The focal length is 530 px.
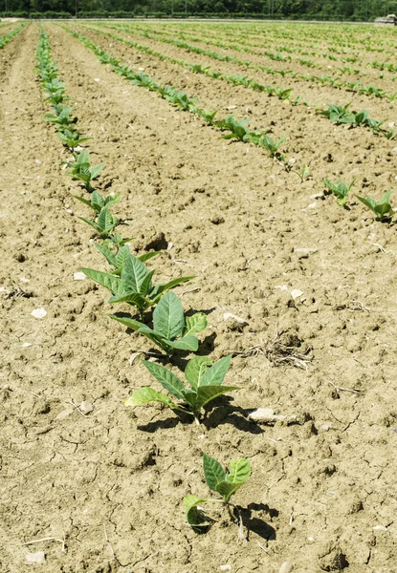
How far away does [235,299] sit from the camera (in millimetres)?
3150

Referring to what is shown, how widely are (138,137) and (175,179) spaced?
5.46 ft

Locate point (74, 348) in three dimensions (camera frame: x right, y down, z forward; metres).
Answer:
(-0.66, 0.33, 2.80)

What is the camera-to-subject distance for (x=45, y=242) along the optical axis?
3.97 meters

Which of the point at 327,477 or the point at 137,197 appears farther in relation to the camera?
the point at 137,197

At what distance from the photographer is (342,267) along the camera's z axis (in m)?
3.46

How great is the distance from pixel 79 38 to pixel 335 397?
939 inches

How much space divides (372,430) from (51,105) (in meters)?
7.73

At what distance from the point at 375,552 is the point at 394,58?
15655 millimetres

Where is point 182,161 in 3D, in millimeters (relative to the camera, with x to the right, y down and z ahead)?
(-170, -1303, 5523)

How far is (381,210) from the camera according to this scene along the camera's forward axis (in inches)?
155

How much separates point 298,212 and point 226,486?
2951 mm

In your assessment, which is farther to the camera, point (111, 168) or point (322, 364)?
point (111, 168)

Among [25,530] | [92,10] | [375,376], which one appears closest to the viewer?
[25,530]

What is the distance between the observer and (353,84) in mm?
8977

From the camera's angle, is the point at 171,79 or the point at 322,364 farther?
the point at 171,79

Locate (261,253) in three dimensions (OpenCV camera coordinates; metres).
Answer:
(0.44, -0.23, 3.68)

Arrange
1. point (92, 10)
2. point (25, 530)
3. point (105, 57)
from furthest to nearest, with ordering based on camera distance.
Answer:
point (92, 10)
point (105, 57)
point (25, 530)

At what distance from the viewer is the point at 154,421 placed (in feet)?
7.62

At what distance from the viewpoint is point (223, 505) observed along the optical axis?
1904 millimetres

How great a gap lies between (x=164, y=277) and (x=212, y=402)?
48.0 inches

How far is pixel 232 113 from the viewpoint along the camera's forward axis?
7633 mm

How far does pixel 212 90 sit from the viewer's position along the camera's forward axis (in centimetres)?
945
